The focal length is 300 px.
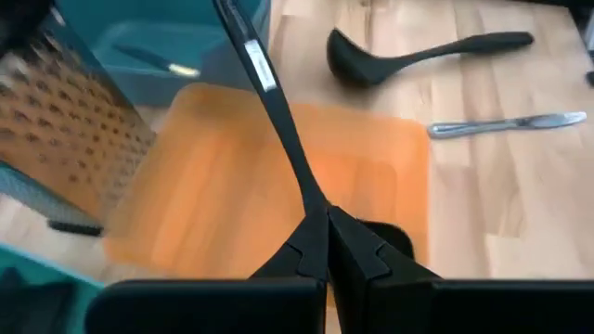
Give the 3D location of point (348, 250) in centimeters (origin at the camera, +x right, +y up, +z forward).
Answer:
(1.2, -1.9, 7.2)

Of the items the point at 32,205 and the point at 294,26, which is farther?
the point at 294,26

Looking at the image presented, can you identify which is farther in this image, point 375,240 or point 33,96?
point 33,96

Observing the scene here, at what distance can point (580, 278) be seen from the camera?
295 millimetres

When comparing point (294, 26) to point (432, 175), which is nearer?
point (432, 175)

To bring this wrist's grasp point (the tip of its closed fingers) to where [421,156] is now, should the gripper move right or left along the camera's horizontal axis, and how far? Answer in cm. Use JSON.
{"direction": "right", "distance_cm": 13.6}

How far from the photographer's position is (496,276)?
29.4cm

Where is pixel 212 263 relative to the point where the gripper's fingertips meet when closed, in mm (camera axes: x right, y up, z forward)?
(-95, -73, 182)

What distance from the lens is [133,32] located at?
1.489 ft

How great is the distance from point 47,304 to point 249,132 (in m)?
0.24

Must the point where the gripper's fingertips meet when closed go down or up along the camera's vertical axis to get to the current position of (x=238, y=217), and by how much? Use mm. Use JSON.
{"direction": "down", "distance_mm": 31}

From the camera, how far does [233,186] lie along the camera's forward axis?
334 millimetres

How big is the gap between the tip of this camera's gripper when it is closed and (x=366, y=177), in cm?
24.2

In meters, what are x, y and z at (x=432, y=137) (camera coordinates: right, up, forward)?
(0.165, 0.040, 0.373)

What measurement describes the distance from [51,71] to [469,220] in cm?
39.6

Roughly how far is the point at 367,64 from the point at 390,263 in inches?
14.67

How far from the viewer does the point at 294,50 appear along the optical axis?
1.454 feet

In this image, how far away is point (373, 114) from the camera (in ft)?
1.28

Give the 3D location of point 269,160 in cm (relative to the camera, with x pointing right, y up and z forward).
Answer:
(-3.5, 1.0, 35.0)

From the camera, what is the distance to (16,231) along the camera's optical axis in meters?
0.30

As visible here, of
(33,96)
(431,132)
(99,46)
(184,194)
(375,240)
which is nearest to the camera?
(375,240)

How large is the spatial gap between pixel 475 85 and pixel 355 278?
0.45 m

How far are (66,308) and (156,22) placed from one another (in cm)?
40.1

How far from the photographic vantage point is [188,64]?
0.43 meters

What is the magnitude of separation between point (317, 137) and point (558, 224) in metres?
0.28

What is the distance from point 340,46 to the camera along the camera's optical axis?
0.38 meters

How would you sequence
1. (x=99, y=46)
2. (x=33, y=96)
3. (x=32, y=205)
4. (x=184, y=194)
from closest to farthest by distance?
(x=33, y=96), (x=32, y=205), (x=184, y=194), (x=99, y=46)
